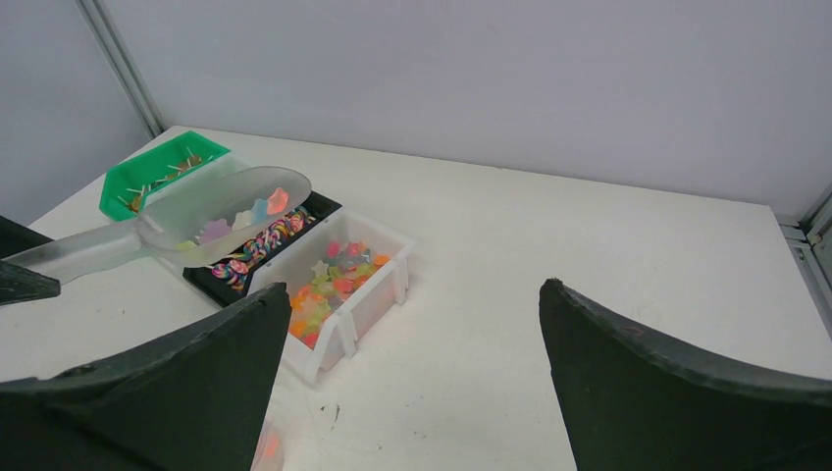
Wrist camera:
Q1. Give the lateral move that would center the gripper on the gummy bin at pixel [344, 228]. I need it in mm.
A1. Left 90 mm.

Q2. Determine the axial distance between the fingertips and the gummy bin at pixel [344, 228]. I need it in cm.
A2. 28 cm.

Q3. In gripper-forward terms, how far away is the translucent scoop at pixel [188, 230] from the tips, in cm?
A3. 10 cm.

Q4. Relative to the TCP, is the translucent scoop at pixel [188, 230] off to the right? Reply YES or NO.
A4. NO.

